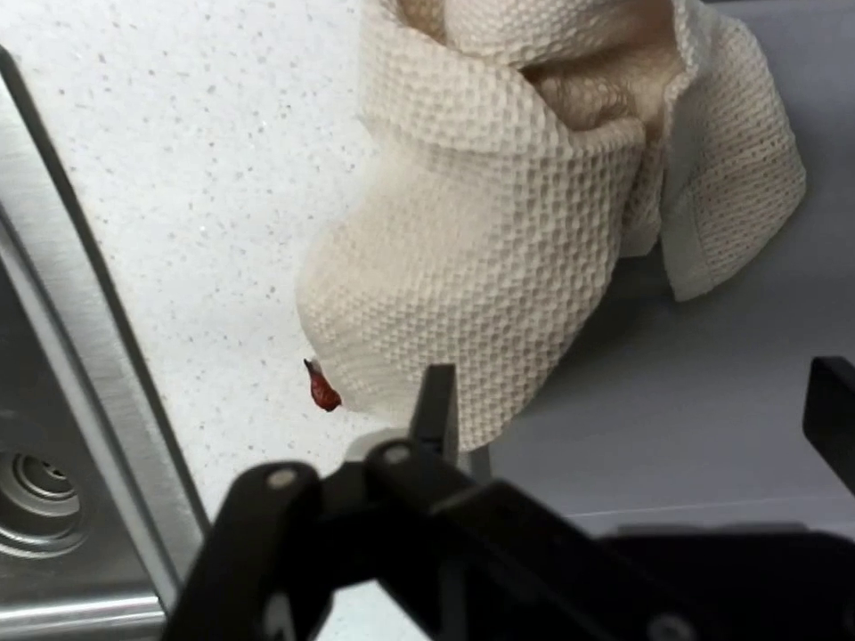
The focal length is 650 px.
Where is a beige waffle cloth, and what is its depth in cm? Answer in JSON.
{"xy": [478, 232], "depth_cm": 20.1}
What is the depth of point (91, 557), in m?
0.545
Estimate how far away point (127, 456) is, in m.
0.349
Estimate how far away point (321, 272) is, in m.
0.244
